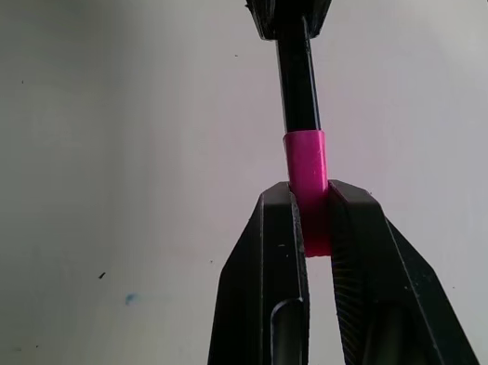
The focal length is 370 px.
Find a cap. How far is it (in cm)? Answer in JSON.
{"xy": [306, 183], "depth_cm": 9.1}
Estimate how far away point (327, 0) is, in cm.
9.6
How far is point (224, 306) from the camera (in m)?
0.062
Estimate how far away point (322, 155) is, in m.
0.093
